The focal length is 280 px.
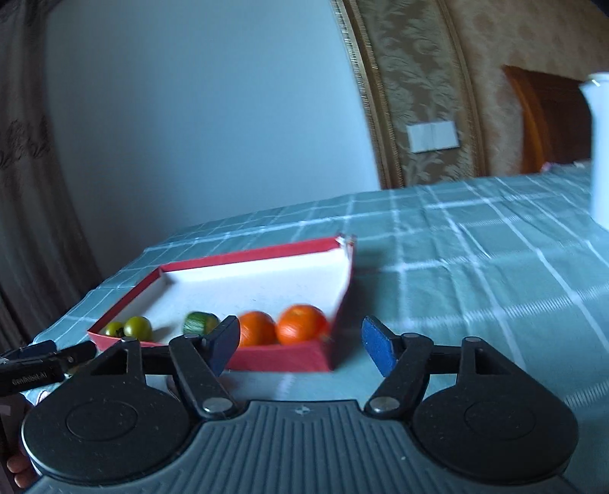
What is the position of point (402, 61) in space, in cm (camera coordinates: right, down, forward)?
(32.0, -61.3, 70.9)

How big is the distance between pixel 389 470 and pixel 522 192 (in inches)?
23.89

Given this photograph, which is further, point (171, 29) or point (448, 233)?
point (171, 29)

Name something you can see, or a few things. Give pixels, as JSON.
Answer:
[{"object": "white container", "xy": [600, 152]}]

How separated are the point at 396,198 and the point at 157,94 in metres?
0.890

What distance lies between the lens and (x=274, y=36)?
74.0 cm

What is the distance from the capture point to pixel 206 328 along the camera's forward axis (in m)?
0.264

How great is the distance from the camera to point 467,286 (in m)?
0.251

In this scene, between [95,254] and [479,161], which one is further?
[95,254]

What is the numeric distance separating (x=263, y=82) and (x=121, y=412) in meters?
0.973

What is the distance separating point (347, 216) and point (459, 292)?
0.325m

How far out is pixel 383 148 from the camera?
81.0 cm

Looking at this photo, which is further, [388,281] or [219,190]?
[219,190]

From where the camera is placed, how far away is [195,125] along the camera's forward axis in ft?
2.839

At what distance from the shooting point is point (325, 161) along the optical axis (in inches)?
35.67

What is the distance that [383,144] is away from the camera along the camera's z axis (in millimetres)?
806

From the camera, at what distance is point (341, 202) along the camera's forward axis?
2.112 feet

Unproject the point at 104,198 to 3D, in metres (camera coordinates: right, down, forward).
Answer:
(-0.807, -0.228, 0.948)
